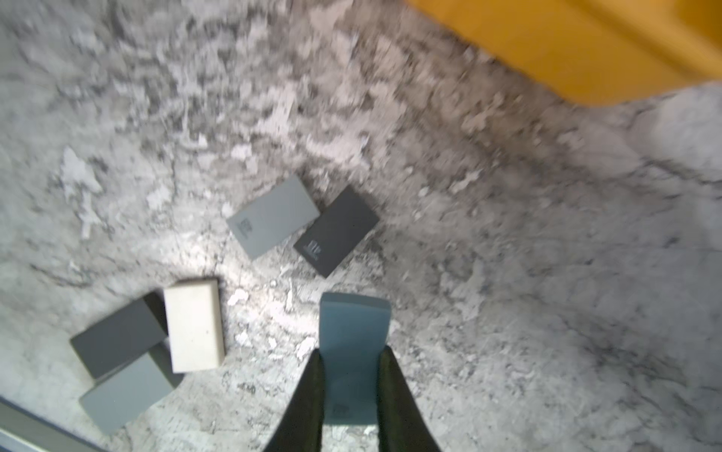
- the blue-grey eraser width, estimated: 2.0 cm
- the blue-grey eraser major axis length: 4.3 cm
